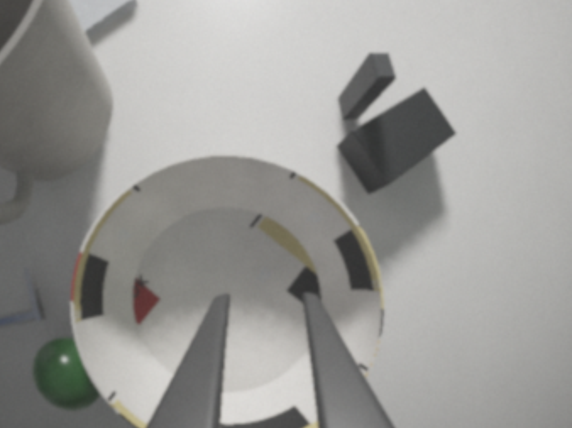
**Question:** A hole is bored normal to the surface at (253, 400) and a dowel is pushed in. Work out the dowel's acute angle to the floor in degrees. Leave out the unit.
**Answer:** 30

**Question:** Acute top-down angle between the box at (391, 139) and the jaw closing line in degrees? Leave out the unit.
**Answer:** 33

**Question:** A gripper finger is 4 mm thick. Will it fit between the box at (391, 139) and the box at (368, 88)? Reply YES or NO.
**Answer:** YES

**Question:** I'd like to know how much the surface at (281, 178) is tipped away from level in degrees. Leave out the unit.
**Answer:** 76

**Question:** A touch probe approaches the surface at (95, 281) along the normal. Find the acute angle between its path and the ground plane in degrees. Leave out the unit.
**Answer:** 18

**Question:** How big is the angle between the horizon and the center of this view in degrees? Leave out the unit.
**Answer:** 78

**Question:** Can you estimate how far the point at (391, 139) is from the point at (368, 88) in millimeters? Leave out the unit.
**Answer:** 32

